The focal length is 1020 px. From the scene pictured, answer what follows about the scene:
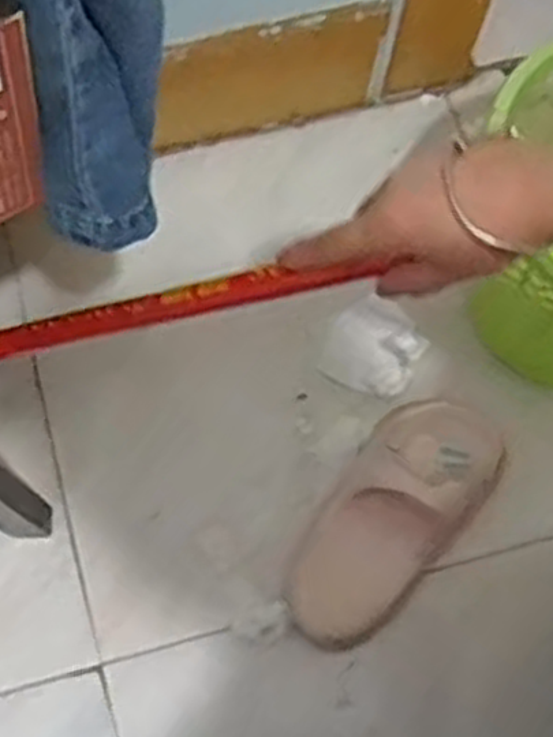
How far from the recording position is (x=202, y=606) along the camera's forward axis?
3.053ft

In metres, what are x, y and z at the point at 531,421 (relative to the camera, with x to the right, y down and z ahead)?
(0.244, 0.049, 1.004)

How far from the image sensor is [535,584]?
1.018m

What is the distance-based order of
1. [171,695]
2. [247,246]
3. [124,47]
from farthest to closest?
[247,246] > [171,695] > [124,47]

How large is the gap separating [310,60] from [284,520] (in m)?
0.471

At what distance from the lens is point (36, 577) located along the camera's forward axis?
36.95 inches

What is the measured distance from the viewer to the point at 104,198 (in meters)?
0.600

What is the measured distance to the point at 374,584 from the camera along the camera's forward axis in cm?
91.8

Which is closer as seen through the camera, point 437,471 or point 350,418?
point 437,471

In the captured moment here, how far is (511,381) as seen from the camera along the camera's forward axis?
101.5 cm

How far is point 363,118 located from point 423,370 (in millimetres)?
316

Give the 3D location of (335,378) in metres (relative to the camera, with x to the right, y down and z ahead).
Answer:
(0.058, 0.009, 1.027)

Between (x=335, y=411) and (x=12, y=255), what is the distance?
1.240 ft

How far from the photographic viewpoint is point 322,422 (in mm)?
1008

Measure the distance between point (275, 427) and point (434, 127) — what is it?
42.3 cm

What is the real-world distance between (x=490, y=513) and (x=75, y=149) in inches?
24.22

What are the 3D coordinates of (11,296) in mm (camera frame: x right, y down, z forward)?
(-278, -75, 1045)

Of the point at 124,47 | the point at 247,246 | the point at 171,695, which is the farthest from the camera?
the point at 247,246

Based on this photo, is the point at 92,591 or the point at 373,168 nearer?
the point at 92,591

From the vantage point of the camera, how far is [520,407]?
100.4 centimetres

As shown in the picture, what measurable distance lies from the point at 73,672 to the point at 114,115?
54.8cm

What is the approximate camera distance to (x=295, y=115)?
1.116 metres
